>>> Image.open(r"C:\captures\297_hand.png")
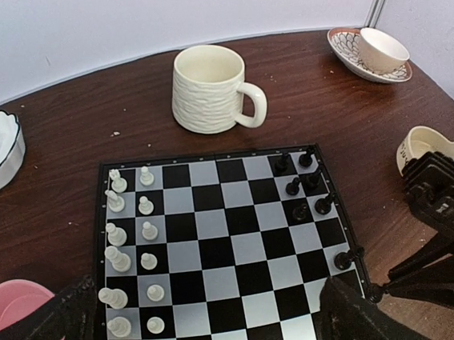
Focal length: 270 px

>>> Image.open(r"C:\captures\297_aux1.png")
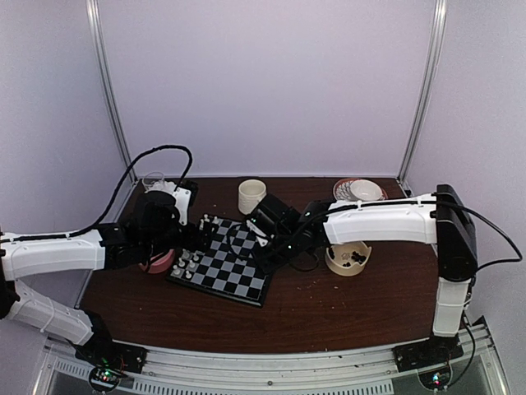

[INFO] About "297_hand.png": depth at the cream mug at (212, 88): 30.7 cm
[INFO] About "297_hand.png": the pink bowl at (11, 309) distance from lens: 20.3 cm
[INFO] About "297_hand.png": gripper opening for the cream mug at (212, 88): 11.3 cm
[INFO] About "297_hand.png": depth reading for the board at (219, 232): 26.7 cm
